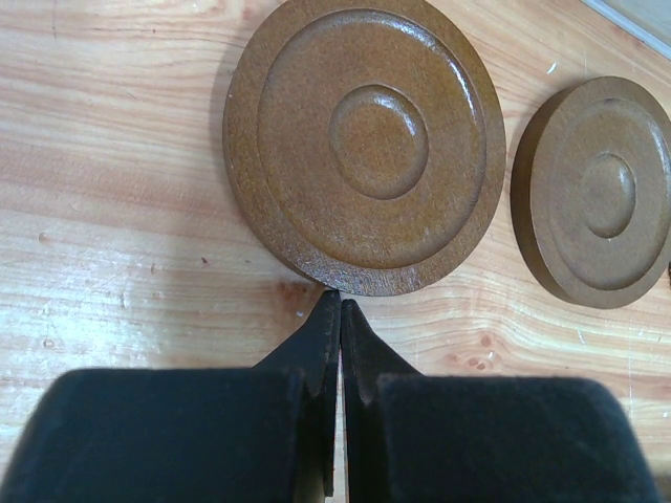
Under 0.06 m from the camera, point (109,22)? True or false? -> False
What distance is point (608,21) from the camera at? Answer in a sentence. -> Measured from the camera, point (608,21) is 0.199 m away.
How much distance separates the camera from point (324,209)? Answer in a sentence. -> Relative to the camera, point (324,209) sits at a depth of 0.140 m.
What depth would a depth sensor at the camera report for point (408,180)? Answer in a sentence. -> The range from the camera to point (408,180) is 0.152 m.
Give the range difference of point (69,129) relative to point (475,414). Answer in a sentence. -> The depth offset of point (69,129) relative to point (475,414) is 0.086 m.
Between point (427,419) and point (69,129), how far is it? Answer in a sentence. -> The distance of point (69,129) from point (427,419) is about 0.131 m.
